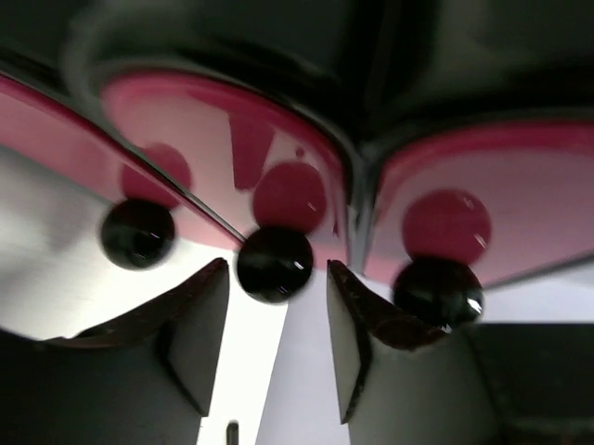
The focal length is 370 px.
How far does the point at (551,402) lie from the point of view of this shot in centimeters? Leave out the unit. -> 3.0
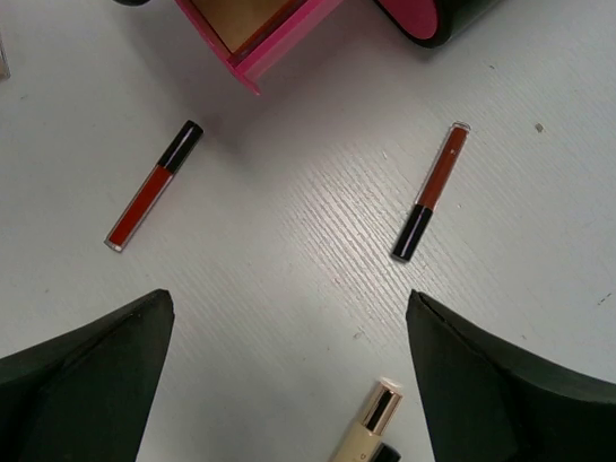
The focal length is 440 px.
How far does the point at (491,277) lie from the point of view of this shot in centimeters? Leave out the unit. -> 30.3
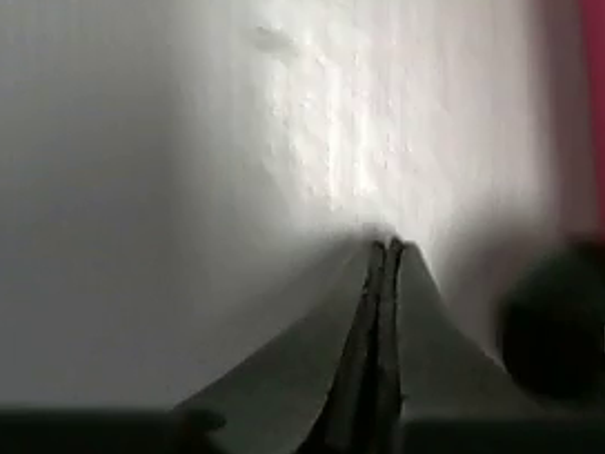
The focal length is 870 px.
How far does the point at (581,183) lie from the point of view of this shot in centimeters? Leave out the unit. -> 15.6
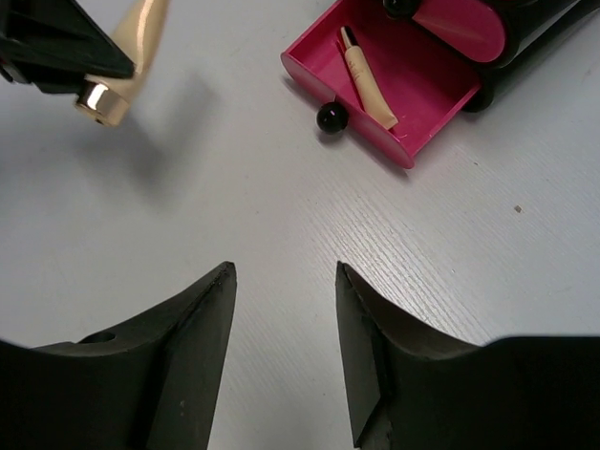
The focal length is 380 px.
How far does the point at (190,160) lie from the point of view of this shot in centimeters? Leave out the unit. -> 40.2
